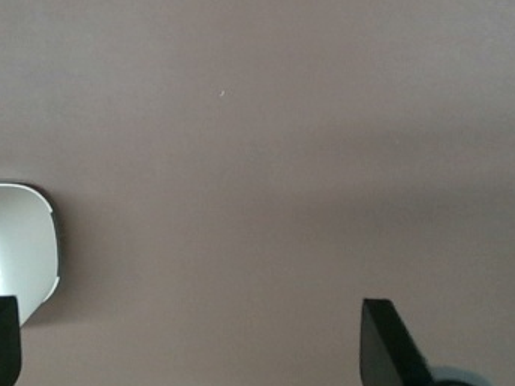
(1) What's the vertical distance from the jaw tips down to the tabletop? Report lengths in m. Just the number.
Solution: 0.462
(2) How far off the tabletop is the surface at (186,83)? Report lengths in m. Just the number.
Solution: 0.000
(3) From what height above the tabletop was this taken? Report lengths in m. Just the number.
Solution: 0.624
